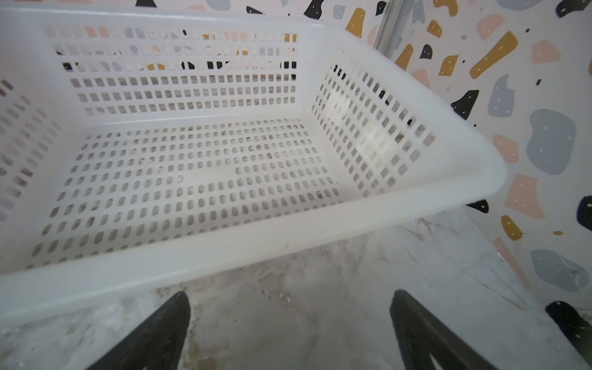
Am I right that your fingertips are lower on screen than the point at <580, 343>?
no

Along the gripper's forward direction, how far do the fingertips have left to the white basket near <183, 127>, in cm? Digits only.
19.2

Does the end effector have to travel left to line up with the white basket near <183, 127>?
yes

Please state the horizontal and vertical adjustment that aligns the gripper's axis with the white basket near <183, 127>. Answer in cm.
13.4 to the left, then 3.2 up

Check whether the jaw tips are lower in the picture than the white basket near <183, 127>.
yes

